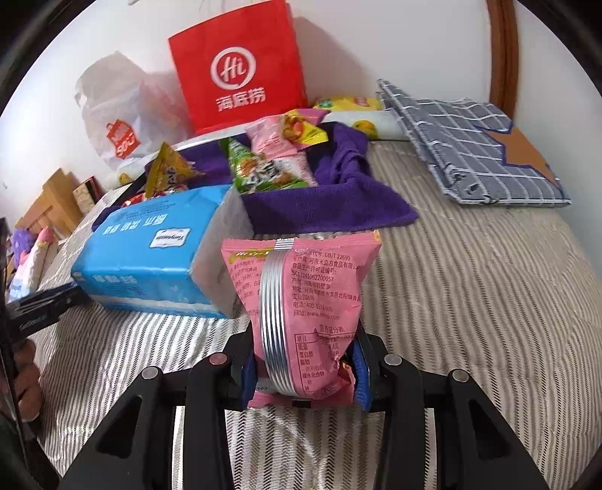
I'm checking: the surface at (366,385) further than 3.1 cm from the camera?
yes

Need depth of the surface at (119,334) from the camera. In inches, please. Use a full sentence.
The depth of the surface at (119,334) is 5.5 in.

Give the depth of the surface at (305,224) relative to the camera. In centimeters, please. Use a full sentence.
Measured from the camera, the surface at (305,224) is 18.8 cm away.

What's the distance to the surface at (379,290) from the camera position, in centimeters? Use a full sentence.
Along the camera's viewing axis, the surface at (379,290) is 14.7 cm out.

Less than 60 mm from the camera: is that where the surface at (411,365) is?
no

